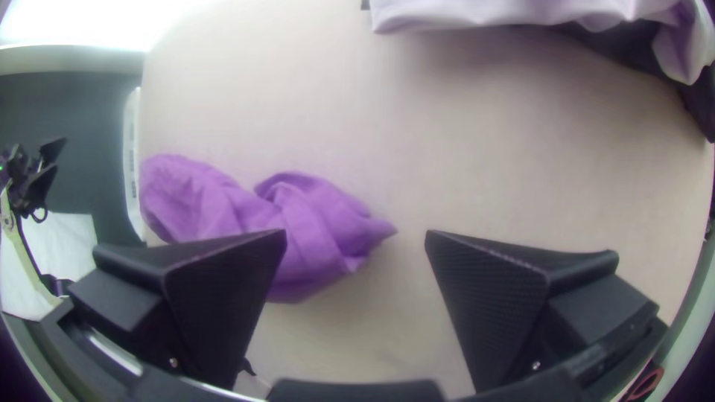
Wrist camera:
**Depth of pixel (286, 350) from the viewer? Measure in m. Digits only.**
0.288

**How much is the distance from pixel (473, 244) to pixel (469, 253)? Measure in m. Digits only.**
0.004

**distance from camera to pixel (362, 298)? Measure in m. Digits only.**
0.216

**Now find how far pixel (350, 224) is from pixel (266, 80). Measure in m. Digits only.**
0.201

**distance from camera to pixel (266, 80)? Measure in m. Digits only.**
0.255

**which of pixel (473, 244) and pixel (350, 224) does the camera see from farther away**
pixel (350, 224)

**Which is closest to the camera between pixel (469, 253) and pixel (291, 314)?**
pixel (469, 253)

